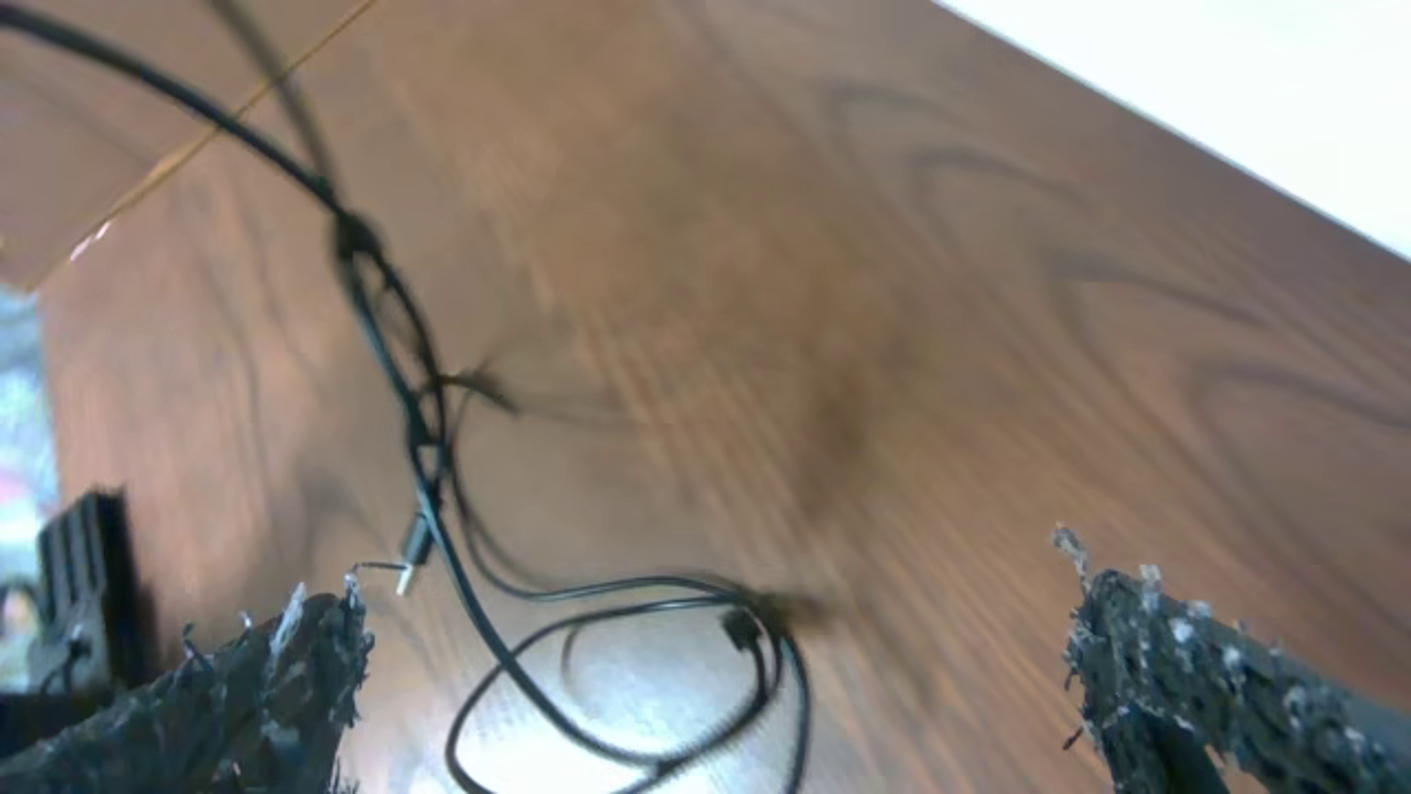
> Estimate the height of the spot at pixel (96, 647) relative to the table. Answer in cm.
3 centimeters
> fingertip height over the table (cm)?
29 centimeters
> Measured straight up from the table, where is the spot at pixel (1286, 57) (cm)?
7 centimeters
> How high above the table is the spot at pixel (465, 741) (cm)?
0 centimeters
